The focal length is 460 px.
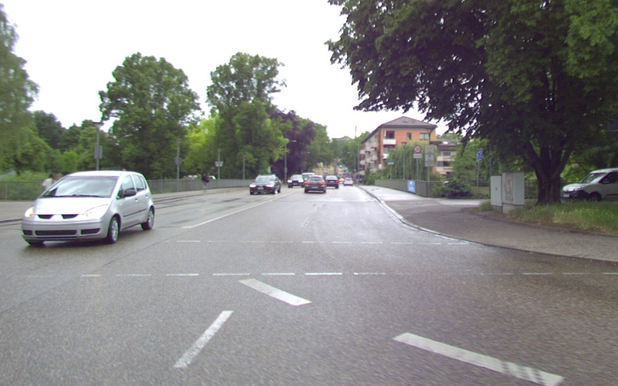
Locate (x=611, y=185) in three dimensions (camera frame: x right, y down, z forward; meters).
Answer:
(14.41, -0.31, 20.88)

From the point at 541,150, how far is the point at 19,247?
1577 cm

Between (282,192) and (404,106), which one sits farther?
(282,192)

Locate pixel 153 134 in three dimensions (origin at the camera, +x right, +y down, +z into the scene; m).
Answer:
(-23.26, -8.69, 72.62)

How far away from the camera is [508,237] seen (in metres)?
10.5

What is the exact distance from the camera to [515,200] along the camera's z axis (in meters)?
15.2

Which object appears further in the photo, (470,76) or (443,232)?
(470,76)

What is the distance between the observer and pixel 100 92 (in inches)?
2931

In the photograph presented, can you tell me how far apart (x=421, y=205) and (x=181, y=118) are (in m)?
60.6

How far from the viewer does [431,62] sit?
57.2 ft

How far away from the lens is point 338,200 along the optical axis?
23359mm

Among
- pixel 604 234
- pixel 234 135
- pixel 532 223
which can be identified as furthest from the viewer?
pixel 234 135

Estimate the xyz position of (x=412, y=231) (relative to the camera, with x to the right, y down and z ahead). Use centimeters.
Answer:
(268, 97, 1187)

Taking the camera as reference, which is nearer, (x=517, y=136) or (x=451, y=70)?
(x=517, y=136)

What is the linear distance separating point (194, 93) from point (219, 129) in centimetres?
689

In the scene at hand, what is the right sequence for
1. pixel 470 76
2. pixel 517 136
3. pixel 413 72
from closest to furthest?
1. pixel 517 136
2. pixel 413 72
3. pixel 470 76

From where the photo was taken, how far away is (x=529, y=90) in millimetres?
11639

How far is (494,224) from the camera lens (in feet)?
42.7

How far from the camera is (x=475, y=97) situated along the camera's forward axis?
1696 centimetres

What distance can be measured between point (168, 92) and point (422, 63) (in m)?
62.0

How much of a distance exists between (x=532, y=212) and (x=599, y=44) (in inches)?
207

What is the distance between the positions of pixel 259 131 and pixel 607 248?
68.8 meters

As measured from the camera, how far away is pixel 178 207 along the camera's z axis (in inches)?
700
